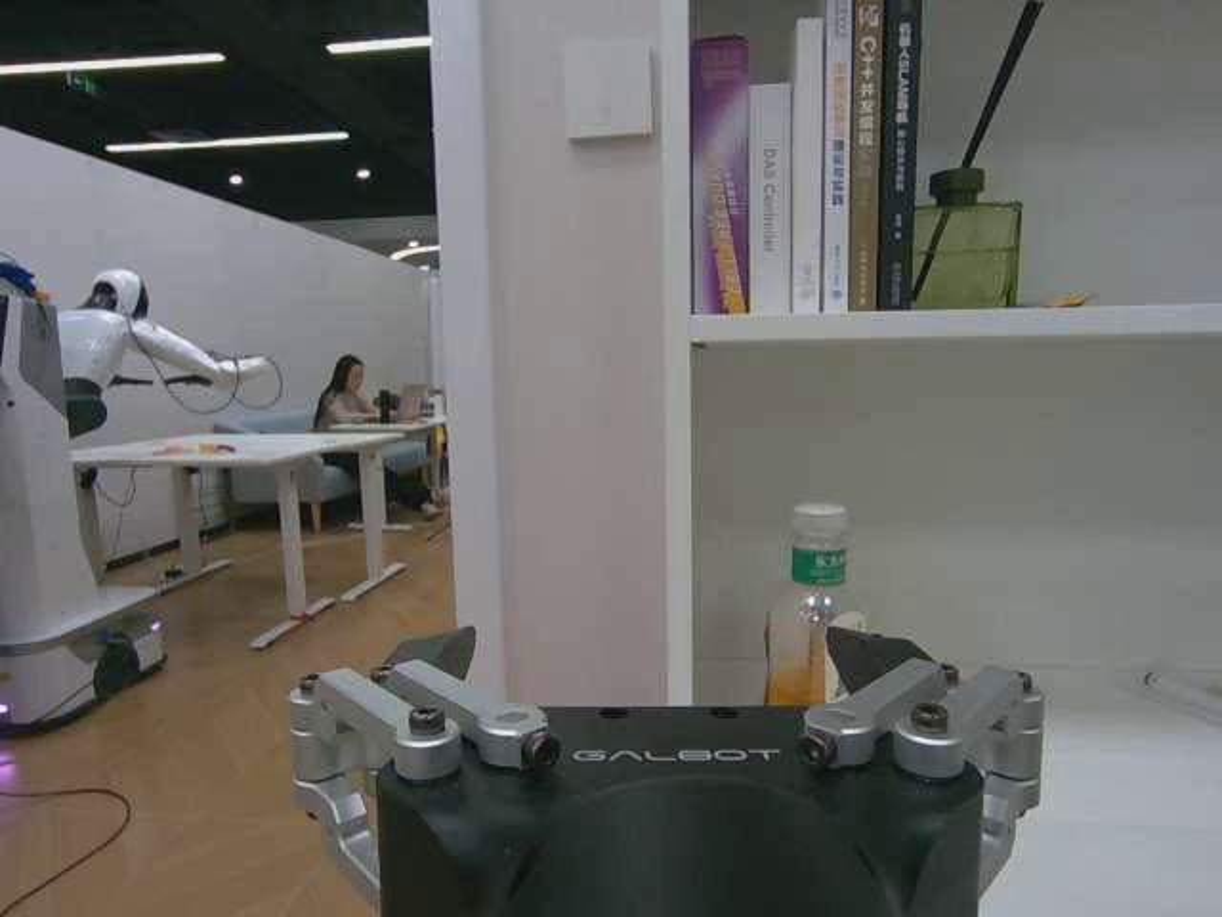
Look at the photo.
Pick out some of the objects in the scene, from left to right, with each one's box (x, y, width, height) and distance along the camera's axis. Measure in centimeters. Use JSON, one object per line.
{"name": "white table", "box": [73, 432, 332, 218], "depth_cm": 317.2}
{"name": "sofa", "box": [214, 411, 214, 120], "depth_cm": 499.8}
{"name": "white table", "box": [328, 415, 119, 74], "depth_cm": 520.2}
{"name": "white wall switch", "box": [563, 40, 90, 99], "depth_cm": 73.7}
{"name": "book", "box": [691, 36, 57, 277], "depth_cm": 54.8}
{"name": "book", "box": [748, 82, 42, 231], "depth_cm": 54.6}
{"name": "plastic juice bottle", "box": [768, 502, 97, 203], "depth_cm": 56.1}
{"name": "book", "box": [790, 17, 35, 296], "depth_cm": 53.4}
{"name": "book", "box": [821, 0, 32, 313], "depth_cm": 54.6}
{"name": "book", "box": [848, 0, 36, 311], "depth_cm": 53.1}
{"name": "book", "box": [876, 0, 46, 309], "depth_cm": 54.7}
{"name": "green glass bottle", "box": [913, 168, 109, 141], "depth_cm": 59.9}
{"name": "white table", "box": [980, 669, 242, 248], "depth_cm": 50.1}
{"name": "white plastic object", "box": [1140, 665, 82, 55], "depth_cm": 69.9}

